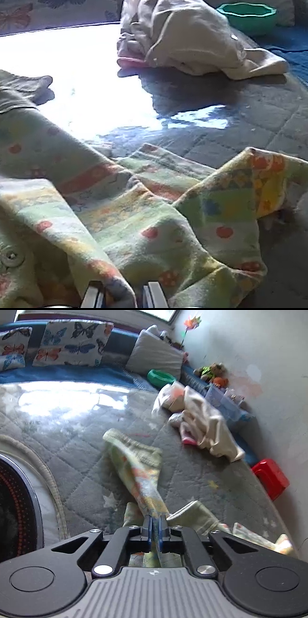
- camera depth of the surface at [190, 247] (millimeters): 186
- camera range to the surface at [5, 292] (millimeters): 164
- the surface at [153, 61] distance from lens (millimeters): 483
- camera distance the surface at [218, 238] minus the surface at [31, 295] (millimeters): 48
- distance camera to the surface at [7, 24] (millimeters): 1716
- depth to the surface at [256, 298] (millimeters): 217
